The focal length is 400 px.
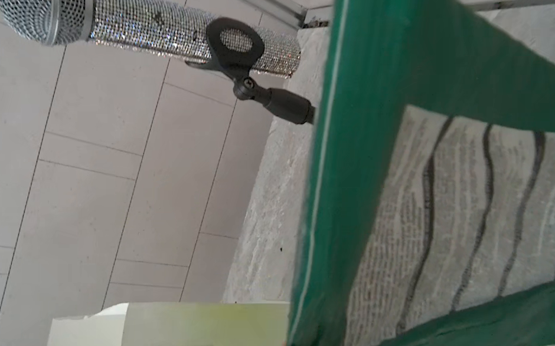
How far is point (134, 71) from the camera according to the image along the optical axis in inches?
23.91

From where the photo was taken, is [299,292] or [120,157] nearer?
[299,292]

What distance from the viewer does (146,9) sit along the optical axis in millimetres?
305

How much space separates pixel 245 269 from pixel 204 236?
0.380 feet

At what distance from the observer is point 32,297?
61.8cm

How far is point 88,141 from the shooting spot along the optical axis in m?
0.603

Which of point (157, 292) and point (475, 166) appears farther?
point (157, 292)

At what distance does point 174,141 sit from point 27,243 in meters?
0.243

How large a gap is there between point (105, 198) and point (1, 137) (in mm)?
152

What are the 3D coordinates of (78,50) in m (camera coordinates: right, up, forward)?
(-0.270, 0.157, 0.567)

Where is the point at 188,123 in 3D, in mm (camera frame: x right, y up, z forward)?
(-143, 75, 663)

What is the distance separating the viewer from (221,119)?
68.6 cm

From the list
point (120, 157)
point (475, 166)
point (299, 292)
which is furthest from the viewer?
point (120, 157)

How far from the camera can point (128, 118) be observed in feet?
2.035

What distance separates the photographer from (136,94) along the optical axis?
0.615 metres

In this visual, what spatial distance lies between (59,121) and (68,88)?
0.150ft

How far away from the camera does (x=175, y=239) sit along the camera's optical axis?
2.309 ft

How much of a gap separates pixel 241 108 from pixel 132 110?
17.7cm

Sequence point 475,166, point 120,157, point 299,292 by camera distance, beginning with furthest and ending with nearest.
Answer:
1. point 120,157
2. point 475,166
3. point 299,292

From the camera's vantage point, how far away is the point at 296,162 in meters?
0.589

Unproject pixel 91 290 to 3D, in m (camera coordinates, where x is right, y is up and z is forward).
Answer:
(-0.290, -0.173, 0.657)
